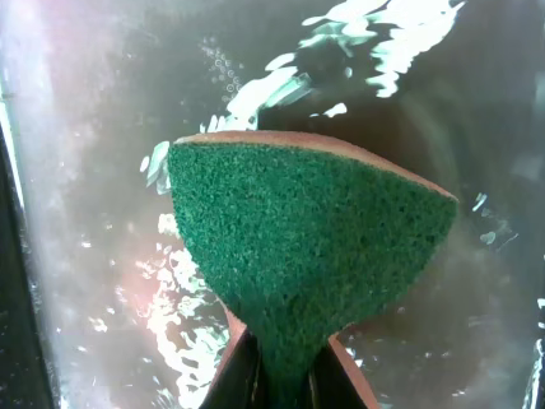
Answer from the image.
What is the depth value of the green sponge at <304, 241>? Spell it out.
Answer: eight centimetres
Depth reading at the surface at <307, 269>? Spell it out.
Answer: eight centimetres
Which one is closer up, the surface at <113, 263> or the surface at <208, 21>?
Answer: the surface at <208, 21>
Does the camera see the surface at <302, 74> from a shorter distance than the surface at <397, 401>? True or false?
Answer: true
